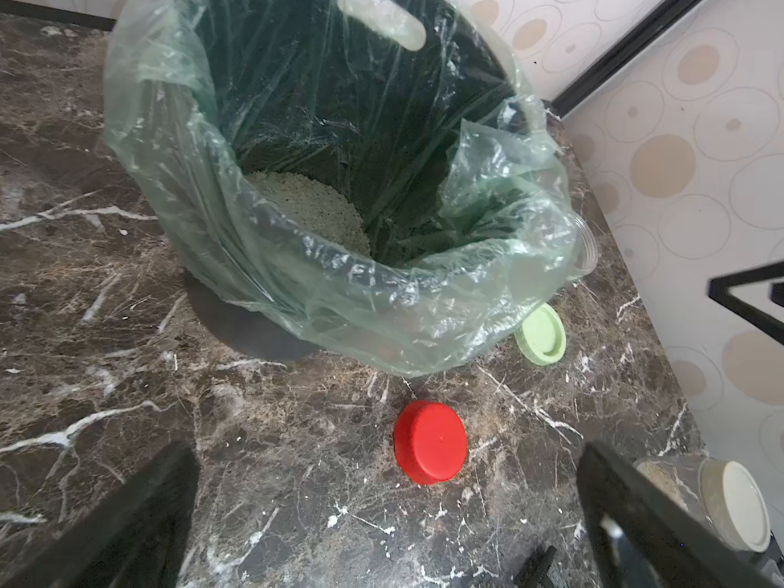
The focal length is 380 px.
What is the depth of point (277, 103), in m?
0.31
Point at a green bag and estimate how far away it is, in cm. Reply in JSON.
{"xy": [270, 66], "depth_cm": 27.1}
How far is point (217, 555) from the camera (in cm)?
28.8
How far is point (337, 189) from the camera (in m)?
0.41
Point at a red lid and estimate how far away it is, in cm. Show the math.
Position in the image: (430, 432)
Endpoints: (395, 442), (466, 442)
Size in pixels = 466 - 395 = 71 px
True size ≈ 7.2 cm
Distance = focal length * true size / size in pixels = 380 * 7.2 / 71 = 38.5 cm
